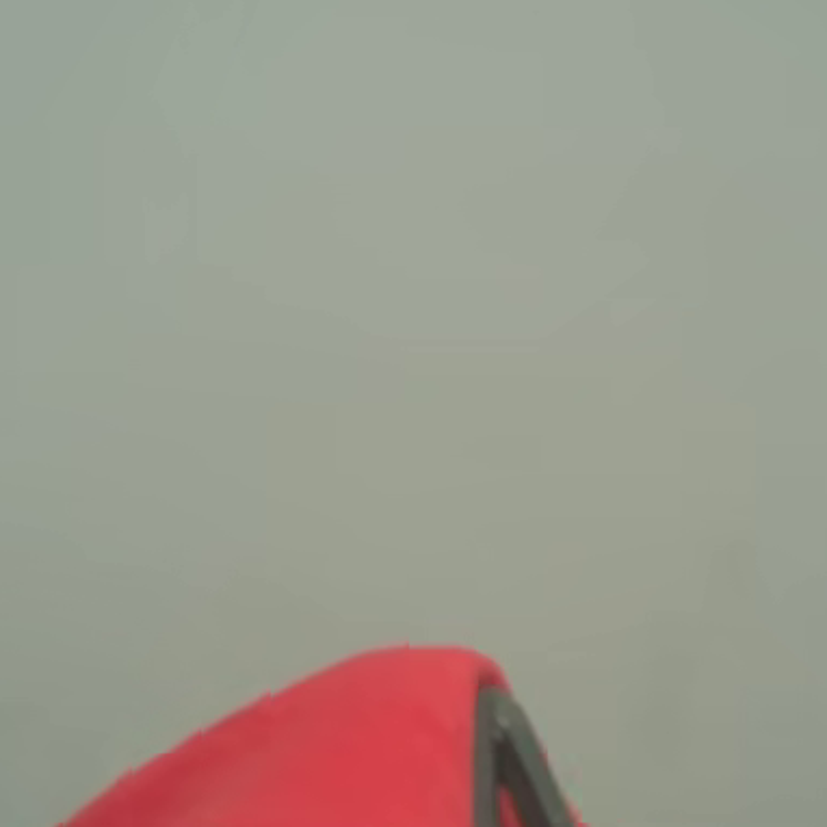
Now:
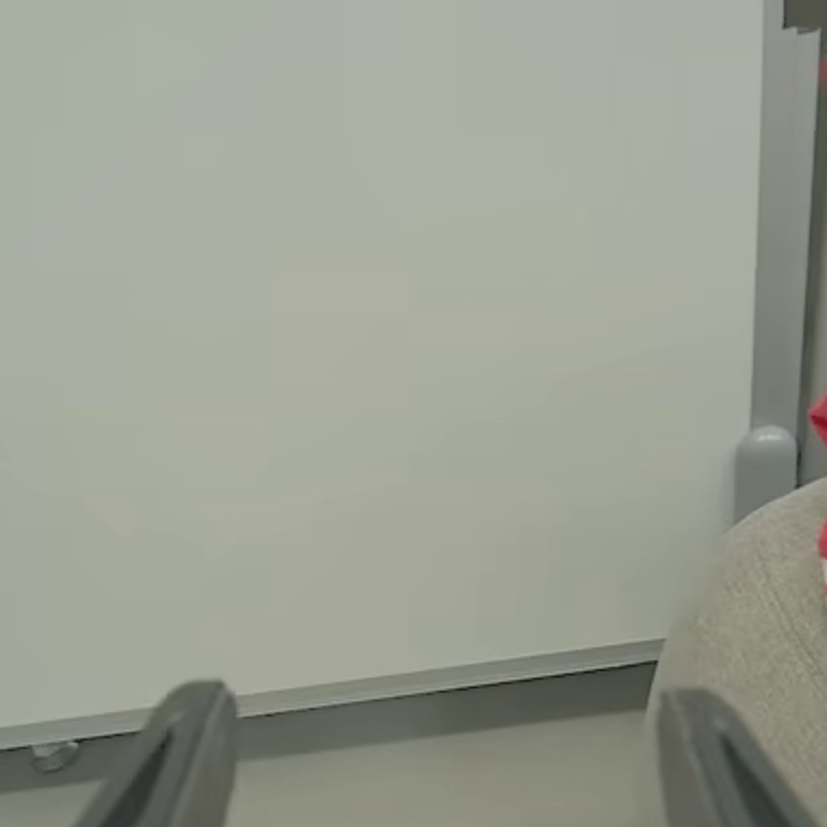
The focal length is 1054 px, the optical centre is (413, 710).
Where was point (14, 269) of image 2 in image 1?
[441, 565]
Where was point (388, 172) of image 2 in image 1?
[826, 591]
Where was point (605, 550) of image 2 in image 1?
out of view
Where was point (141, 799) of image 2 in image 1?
on the gripper
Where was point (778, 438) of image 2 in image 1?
out of view
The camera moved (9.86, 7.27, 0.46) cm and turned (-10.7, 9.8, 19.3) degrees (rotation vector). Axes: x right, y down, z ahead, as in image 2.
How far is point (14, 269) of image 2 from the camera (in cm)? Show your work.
Same point in image 1: (441, 565)
Lens distortion: small
Without the rotation = (441, 565) rotated by (10.7, -9.8, -19.3) degrees = (173, 386)
Parallax in x = 173 - 14 = 159 px
Pixels from centre = 173 - 413 = -240 px
Depth = (focal length × move right - pixels from centre × move ahead) / parallax = (1054 × 9.86 - (-240) × 0.46) / 159 = (10392.44 - (-110.4)) / 159 = 10502.84 / 159 = 66.1 cm
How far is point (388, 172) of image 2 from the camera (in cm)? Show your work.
Same point in image 1: (826, 591)
Lens distortion: small
Without the rotation = (826, 591) rotated by (10.7, -9.8, -19.3) degrees = (553, 296)
Parallax in x = 553 - 388 = 165 px
Pixels from centre = 553 - 413 = 140 px
Depth = (focal length × move right - pixels from centre × move ahead) / parallax = (1054 × 9.86 - 140 × 0.46) / 165 = (10392.44 - 64.4) / 165 = 10328.04 / 165 = 62.6 cm
